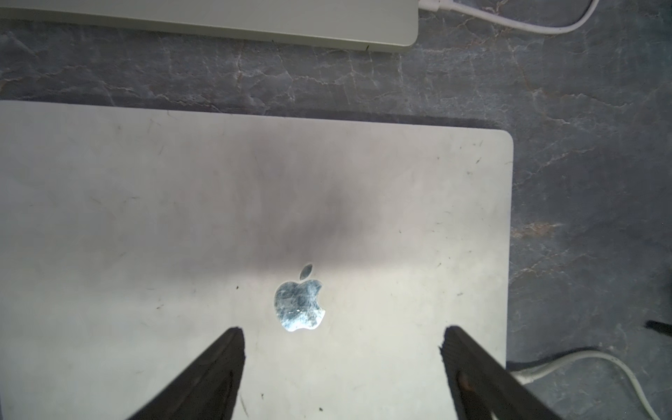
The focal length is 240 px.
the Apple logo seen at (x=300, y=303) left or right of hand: left
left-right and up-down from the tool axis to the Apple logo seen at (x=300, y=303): left 2.3 cm, down 2.9 cm
